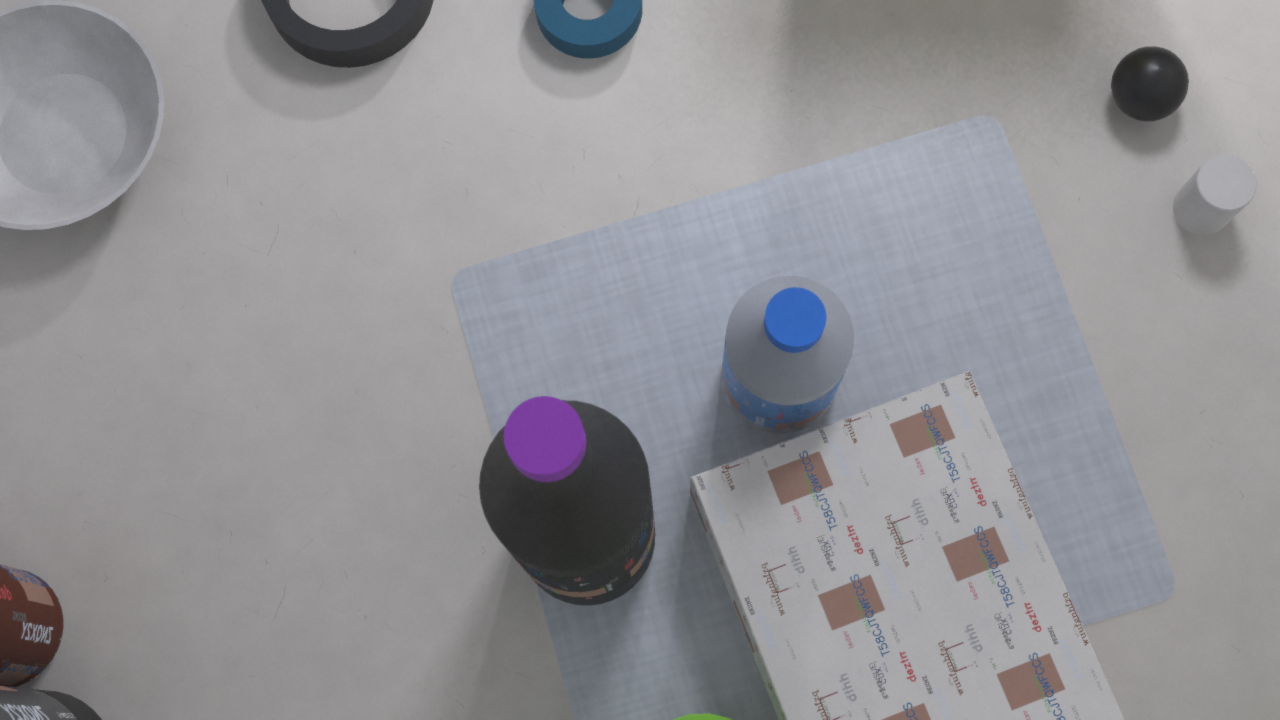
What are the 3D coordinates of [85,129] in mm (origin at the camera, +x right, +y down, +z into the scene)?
(-329, -137, 956)

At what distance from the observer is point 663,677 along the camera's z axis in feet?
2.88

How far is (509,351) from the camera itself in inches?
36.32

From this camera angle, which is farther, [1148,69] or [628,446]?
[1148,69]

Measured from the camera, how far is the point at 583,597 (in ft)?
2.75

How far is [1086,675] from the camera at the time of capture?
81.8 cm

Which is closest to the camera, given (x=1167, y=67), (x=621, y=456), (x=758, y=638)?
(x=621, y=456)

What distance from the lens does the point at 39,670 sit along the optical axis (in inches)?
34.54

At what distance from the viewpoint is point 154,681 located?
0.88m

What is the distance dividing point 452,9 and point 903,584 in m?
0.43

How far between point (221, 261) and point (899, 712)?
1.508 feet

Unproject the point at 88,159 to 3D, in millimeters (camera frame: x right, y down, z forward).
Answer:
(-325, -118, 952)

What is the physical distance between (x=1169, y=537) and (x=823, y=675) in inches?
8.65

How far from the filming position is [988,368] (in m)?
0.91

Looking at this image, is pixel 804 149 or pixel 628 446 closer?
pixel 628 446

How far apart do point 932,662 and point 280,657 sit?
1.156 feet

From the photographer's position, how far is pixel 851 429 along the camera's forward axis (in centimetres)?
85.0

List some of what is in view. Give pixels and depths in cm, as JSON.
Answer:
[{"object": "bottle", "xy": [785, 353], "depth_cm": 80.0}, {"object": "bowl", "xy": [71, 112], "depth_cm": 95.9}]
